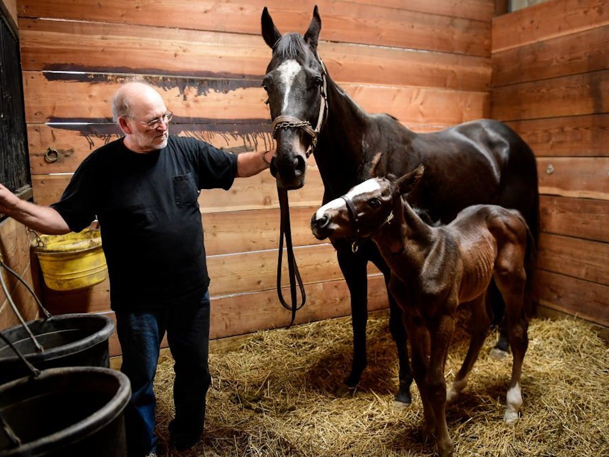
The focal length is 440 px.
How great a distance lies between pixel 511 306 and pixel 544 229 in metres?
1.61

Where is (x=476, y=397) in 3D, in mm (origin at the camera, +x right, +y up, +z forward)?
(993, -977, 2516)

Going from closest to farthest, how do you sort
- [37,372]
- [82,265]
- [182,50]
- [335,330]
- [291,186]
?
1. [37,372]
2. [291,186]
3. [82,265]
4. [182,50]
5. [335,330]

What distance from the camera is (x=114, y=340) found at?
289cm

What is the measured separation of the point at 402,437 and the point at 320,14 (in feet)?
9.64

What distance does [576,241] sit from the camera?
3.37 meters

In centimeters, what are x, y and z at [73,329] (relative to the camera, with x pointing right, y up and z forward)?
(-87, -38, 165)

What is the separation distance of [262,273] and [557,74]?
9.22 feet

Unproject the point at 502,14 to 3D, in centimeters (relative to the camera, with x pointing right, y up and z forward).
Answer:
(182, 197, 400)

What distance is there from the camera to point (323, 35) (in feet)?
10.9

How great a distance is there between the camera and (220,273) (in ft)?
10.4

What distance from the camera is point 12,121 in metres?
2.28

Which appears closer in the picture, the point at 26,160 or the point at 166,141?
the point at 166,141

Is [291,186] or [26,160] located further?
[26,160]

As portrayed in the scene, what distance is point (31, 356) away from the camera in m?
1.27

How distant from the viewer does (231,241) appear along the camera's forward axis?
125 inches

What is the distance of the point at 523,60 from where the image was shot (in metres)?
3.72

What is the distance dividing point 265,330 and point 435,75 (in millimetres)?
2579

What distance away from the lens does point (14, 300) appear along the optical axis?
1.90 meters

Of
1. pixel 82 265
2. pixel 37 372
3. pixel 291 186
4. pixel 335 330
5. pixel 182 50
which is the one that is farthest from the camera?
pixel 335 330

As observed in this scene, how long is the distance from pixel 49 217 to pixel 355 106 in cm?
158

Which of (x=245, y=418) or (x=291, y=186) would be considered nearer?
(x=291, y=186)

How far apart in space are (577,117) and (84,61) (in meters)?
3.51
